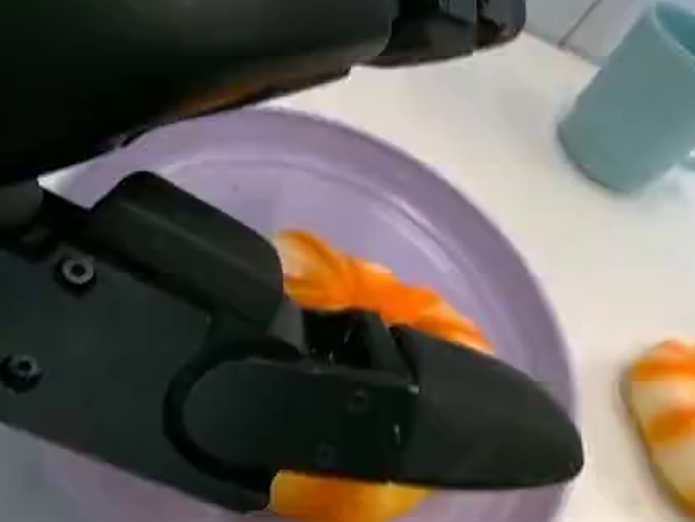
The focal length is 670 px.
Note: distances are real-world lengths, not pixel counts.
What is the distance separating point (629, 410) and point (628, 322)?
0.052m

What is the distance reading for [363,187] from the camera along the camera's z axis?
0.300 meters

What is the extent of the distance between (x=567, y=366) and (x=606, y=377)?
0.185 feet

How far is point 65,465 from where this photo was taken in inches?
7.02

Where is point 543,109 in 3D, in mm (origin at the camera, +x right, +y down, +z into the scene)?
(128, -100, 426)

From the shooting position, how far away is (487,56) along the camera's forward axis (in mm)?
438

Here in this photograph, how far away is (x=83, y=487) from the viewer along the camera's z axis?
7.04 inches

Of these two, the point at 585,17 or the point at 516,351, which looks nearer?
the point at 516,351

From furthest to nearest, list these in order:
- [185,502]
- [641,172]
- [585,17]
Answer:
[585,17]
[641,172]
[185,502]

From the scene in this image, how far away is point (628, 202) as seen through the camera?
399 millimetres

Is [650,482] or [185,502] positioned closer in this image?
[185,502]

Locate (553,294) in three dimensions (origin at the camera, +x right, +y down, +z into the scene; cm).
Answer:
(10.0, 1.6, 32.1)

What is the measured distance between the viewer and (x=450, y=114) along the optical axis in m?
0.378

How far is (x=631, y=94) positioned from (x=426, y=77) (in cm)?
11.8

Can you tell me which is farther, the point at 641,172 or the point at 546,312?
the point at 641,172

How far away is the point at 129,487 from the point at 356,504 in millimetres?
62

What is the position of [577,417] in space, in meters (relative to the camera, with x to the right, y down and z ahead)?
(0.085, 0.059, 0.246)

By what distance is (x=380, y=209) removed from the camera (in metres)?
0.299

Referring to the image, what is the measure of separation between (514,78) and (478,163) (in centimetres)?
10.7

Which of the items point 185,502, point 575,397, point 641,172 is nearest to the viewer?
point 185,502

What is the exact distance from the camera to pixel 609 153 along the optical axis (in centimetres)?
38.0

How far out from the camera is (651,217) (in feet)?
1.308
